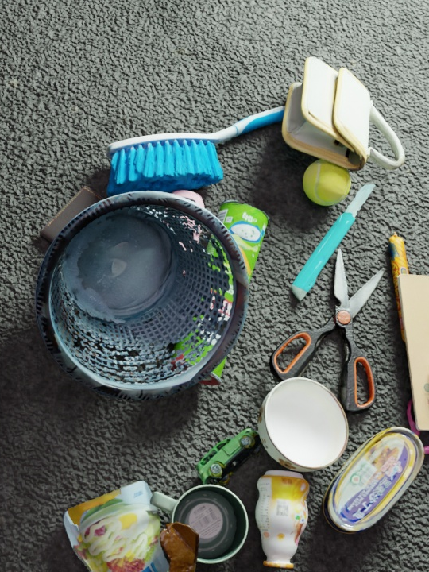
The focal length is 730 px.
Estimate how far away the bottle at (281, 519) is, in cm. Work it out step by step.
Endpoints: (285, 470), (276, 567)
Physical span ≈ 11.6 cm
Span in the image = √((285 - 276)² + (567 - 470)²) = 97 px
Depth = focal length × physical span / span in the image = 730 × 11.6 / 97 = 87.3 cm
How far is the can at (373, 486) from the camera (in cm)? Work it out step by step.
Endpoints: (414, 432), (331, 526)
Physical span ≈ 15.2 cm
Span in the image = √((414 - 331)² + (526 - 432)²) = 125 px
Depth = focal length × physical span / span in the image = 730 × 15.2 / 125 = 88.8 cm
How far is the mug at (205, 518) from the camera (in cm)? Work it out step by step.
Endpoints: (152, 504), (243, 504)
Physical span ≈ 10.4 cm
Span in the image = 243 - 152 = 91 px
Depth = focal length × physical span / span in the image = 730 × 10.4 / 91 = 83.4 cm
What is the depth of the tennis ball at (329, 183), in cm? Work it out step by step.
Endpoints: (302, 183), (351, 183)
Physical span ≈ 6.7 cm
Span in the image = 351 - 302 = 49 px
Depth = focal length × physical span / span in the image = 730 × 6.7 / 49 = 99.8 cm
